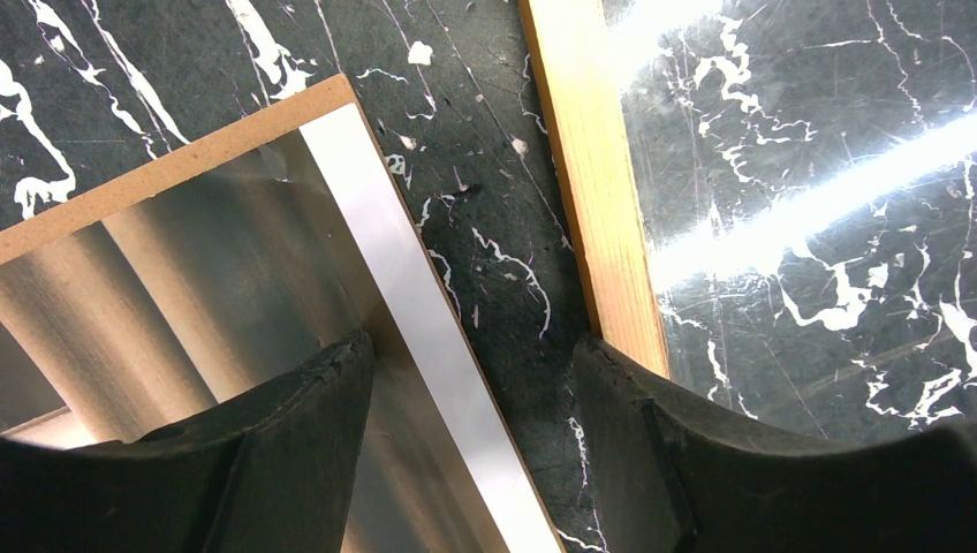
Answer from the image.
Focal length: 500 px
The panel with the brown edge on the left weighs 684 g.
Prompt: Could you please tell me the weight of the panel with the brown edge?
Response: The panel with the brown edge weighs 684 g.

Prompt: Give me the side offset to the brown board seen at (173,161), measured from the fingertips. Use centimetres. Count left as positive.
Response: +8.3

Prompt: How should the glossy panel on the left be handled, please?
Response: Grip it gently by its edges so the shiny surface doesn't get scratched or smudged.

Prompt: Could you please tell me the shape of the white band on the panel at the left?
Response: A long, straight strip

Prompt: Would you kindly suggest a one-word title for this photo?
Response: Frames

